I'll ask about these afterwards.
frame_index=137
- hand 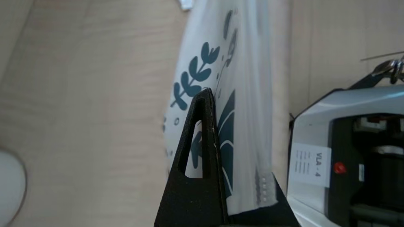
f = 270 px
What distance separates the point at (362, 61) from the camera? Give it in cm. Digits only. 104.5
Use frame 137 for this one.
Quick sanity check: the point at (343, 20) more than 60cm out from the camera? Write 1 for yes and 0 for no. 1
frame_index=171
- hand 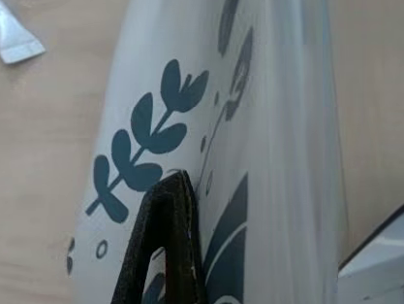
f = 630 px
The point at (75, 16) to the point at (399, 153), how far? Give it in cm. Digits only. 90.1
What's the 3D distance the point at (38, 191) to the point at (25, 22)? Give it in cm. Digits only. 8.5
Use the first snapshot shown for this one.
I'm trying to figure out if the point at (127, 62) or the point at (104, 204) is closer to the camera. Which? point at (104, 204)
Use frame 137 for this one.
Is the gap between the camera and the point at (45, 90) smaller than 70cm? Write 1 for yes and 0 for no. 1
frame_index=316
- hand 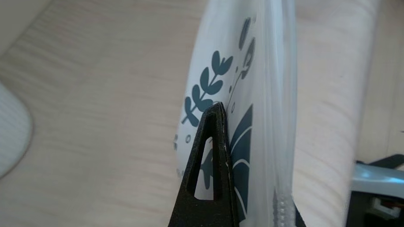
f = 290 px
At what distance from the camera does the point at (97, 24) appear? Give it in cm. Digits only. 32.0
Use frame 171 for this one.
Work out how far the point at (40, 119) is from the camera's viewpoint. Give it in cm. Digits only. 26.2
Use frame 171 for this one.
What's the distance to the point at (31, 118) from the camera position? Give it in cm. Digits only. 26.3
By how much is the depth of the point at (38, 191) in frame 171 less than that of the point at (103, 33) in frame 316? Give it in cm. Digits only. 6.6
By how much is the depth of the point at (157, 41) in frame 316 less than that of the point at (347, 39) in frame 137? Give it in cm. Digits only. 78.0
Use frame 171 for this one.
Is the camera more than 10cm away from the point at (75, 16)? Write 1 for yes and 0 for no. 1
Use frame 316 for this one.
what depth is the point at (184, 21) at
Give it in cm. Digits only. 31.4
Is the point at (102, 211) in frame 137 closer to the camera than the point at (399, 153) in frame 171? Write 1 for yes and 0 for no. 1
